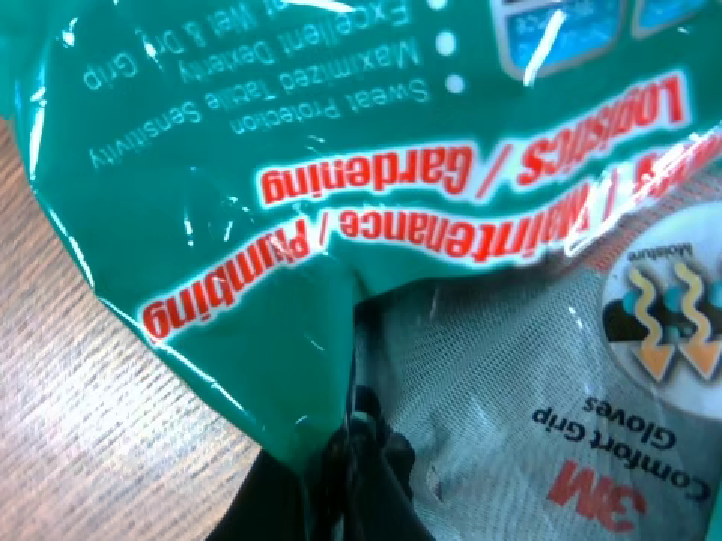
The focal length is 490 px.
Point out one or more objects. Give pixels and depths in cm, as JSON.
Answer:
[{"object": "packet", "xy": [450, 196], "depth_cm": 8.8}]

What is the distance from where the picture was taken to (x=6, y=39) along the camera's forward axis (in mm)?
89

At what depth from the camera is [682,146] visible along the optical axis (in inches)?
3.49

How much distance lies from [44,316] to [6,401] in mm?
23

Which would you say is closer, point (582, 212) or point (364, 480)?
point (364, 480)

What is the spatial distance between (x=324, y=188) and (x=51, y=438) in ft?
0.270

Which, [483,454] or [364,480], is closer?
[364,480]

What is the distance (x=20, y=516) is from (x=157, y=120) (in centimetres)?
9.5

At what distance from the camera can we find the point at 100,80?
0.281 feet

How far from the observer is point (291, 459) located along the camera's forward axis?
7.5 centimetres

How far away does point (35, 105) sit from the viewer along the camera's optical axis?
85 millimetres

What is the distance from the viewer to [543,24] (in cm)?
8.4

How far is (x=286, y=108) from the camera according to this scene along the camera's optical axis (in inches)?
3.46

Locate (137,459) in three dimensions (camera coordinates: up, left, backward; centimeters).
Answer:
(-4.1, 4.8, -10.2)

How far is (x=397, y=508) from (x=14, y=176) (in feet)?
0.328

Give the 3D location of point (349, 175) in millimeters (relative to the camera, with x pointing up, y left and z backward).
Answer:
(17, 2, -89)

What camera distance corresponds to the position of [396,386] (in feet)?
0.313
